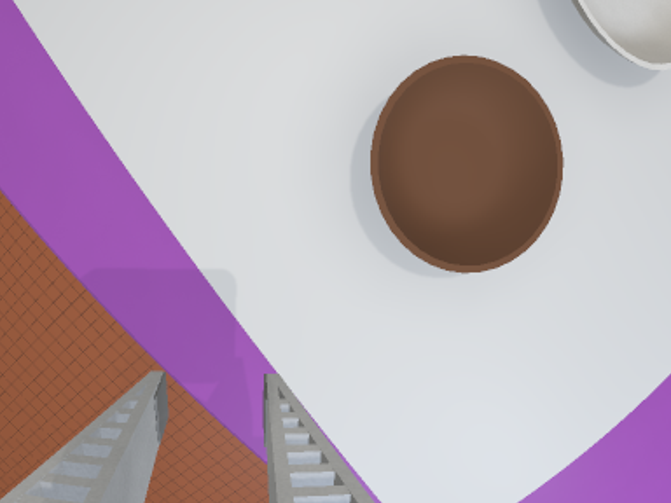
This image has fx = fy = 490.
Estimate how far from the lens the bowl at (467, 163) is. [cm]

In camera coordinates, the bowl at (467, 163) has a depth of 20.7 centimetres.

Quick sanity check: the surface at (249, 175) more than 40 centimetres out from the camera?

no

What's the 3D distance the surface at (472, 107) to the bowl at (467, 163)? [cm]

The actual distance between the surface at (472, 107) and the bowl at (467, 163) is close to 2.4 centimetres.

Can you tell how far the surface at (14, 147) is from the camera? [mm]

The surface at (14, 147) has a depth from the camera of 180 millimetres.

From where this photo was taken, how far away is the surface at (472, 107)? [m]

From the lens, the surface at (472, 107) is about 0.201 metres away.

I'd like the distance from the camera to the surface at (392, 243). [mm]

From where the picture was taken, the surface at (392, 243) is about 213 millimetres away.

